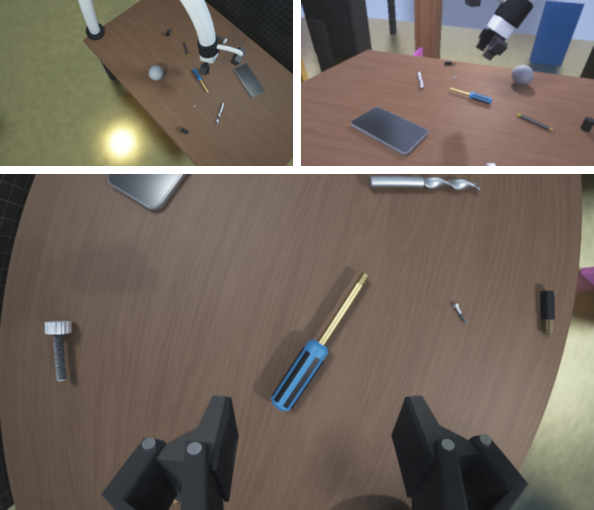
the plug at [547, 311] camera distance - 22.8 centimeters.
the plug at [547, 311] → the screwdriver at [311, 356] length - 24.6 centimeters.
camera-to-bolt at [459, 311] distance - 23.6 centimeters.
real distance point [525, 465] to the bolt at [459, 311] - 123.0 centimeters.
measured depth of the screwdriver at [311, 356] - 22.5 centimeters.
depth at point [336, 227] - 23.1 centimeters.
